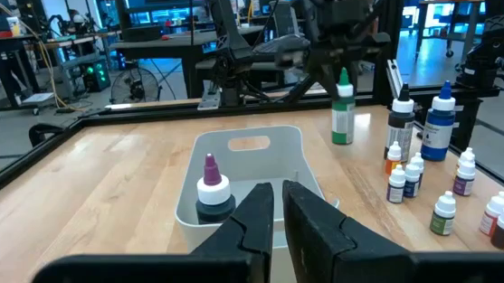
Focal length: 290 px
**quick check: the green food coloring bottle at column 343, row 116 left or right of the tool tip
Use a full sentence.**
The green food coloring bottle at column 343, row 116 is positioned to the gripper's right.

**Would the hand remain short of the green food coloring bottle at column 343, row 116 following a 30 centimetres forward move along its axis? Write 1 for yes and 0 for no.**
1

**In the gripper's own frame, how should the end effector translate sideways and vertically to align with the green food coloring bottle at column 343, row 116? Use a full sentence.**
In the gripper's frame, pointing the fingers straight at the green food coloring bottle at column 343, row 116 calls for a shift of 15.0 centimetres to the right and 7.9 centimetres down.

